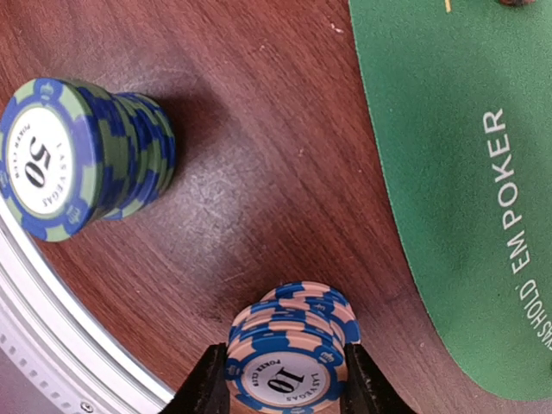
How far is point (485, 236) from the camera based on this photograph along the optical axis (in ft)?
0.308

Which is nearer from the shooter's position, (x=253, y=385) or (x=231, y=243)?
(x=253, y=385)

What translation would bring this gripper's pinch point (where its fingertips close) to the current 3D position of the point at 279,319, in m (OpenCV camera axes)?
(-0.002, -0.021, -0.011)

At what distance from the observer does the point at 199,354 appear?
11.7 cm

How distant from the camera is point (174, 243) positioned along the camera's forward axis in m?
0.103

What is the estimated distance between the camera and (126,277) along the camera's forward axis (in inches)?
4.26

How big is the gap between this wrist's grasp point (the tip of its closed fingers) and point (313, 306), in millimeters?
23

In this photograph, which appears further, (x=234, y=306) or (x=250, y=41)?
(x=234, y=306)

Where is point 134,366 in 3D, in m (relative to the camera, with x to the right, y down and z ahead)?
(-0.075, 0.083, 0.122)

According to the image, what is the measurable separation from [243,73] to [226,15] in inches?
0.87

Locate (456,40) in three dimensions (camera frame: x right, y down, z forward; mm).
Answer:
(60, -56, 77)

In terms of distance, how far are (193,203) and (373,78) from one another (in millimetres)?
73

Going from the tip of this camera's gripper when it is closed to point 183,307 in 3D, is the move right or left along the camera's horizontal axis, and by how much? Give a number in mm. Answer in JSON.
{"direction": "left", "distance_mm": 41}

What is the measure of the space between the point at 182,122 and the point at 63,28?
2.89 inches

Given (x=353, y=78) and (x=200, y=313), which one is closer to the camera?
(x=353, y=78)

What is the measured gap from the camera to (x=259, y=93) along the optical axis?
8.8cm

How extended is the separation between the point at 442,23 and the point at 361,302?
0.347 feet

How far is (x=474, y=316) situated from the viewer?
0.339 ft

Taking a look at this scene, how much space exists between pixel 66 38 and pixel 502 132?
6.82 inches

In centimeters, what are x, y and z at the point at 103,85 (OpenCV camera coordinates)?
(-6.6, -4.4, 8.9)

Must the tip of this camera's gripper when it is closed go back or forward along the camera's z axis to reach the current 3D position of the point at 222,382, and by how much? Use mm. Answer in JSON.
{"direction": "back", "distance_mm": 20}

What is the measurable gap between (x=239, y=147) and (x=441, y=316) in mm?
104

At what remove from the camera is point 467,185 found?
0.089m

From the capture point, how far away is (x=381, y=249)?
9.9 centimetres

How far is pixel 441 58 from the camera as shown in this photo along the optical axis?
0.079 meters
